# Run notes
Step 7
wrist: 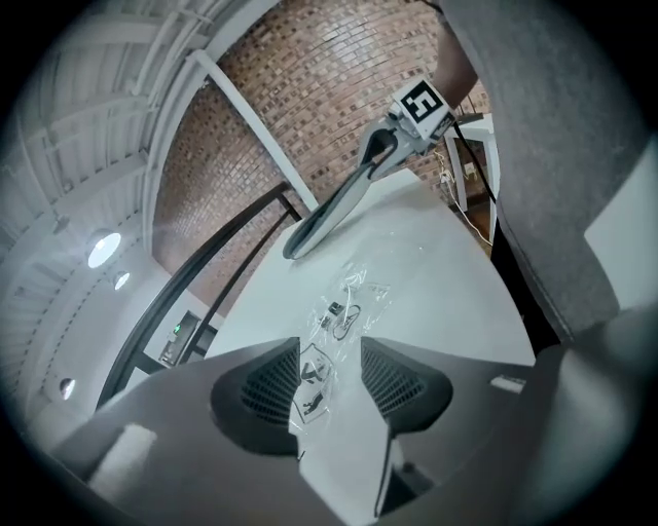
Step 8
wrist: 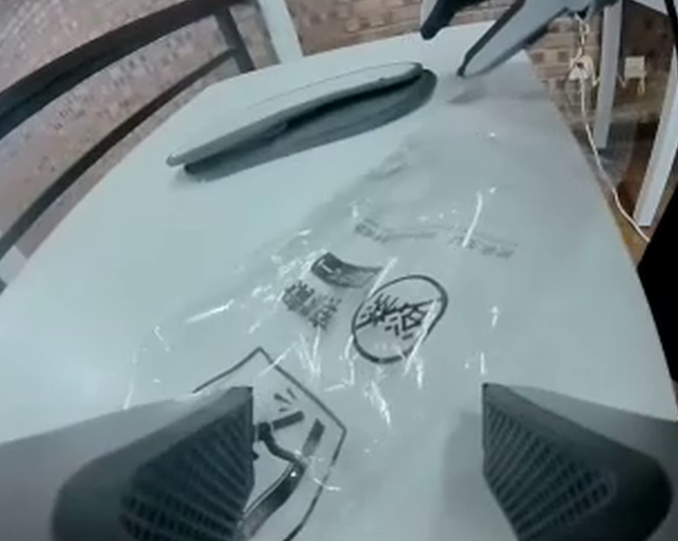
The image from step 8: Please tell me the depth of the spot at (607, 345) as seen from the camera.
Roughly 4.5 inches.
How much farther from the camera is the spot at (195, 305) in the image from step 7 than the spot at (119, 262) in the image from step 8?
159.1 inches.
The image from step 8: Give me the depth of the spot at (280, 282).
Roughly 7.8 inches.
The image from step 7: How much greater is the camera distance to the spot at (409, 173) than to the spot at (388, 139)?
Roughly 6.3 inches.
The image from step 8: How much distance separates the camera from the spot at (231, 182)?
Roughly 11.9 inches.
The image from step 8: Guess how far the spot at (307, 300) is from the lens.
Roughly 7.2 inches.
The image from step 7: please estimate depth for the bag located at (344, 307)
Roughly 8.2 inches.
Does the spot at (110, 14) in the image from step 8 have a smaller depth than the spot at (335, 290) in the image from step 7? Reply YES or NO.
NO.
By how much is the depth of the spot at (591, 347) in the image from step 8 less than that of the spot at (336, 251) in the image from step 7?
8.3 inches.
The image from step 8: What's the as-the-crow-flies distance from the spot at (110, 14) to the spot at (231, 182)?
Roughly 73.7 inches.
